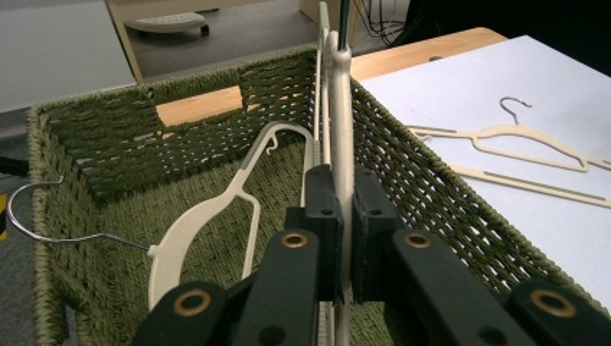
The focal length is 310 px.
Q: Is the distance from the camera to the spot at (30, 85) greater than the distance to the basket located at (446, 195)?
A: Yes.
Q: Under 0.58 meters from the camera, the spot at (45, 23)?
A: No.
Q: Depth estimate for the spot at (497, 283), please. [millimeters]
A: 223
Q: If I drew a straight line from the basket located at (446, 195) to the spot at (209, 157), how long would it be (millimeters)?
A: 248
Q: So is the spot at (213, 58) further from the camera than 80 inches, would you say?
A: No.
